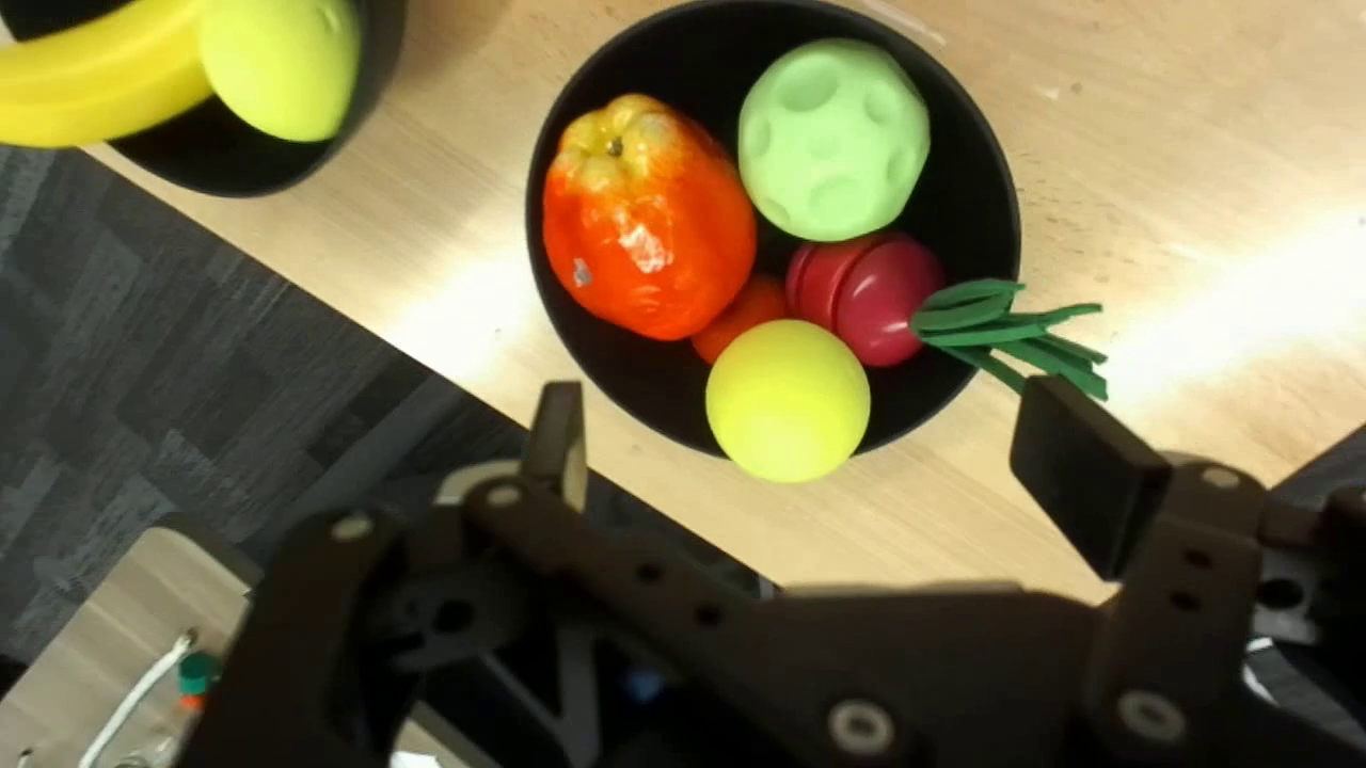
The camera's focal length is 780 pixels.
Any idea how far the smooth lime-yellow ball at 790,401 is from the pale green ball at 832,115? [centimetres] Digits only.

9.4

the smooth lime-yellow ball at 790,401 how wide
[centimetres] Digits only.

5.8

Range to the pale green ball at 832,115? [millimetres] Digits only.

244

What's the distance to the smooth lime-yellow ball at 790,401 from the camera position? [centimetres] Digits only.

27.1

